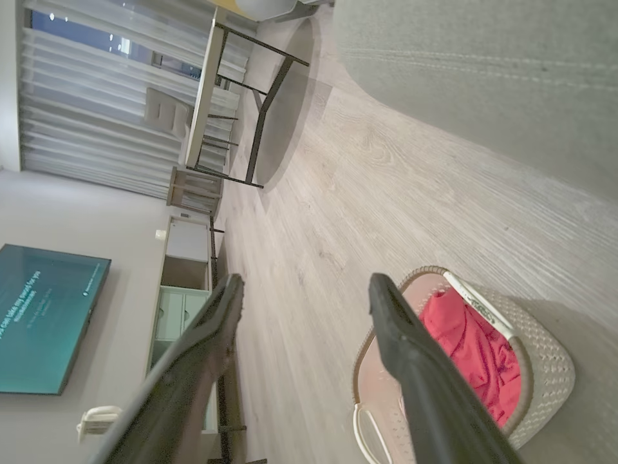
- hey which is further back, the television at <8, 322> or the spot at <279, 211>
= television at <8, 322>
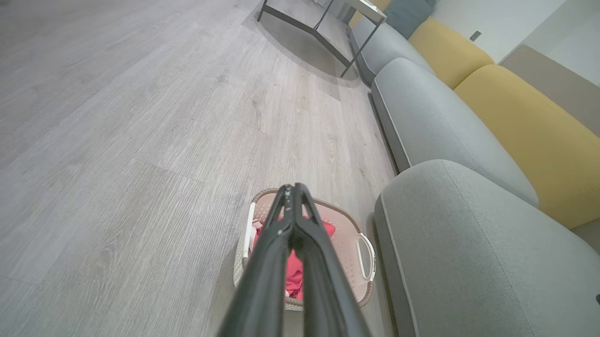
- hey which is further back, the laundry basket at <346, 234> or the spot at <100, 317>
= laundry basket at <346, 234>
